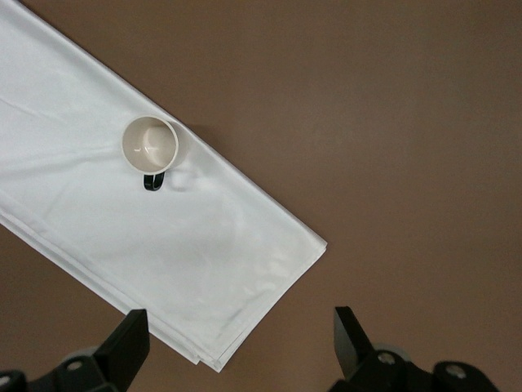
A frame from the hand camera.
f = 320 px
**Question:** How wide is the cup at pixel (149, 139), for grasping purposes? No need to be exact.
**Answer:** 10 cm.

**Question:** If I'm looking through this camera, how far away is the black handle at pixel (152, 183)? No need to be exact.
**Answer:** 57 cm.

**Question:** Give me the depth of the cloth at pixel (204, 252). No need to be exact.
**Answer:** 61 cm.

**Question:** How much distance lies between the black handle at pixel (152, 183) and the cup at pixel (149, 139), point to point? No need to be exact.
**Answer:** 8 cm.

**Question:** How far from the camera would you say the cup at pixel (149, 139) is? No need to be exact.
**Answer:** 58 cm.

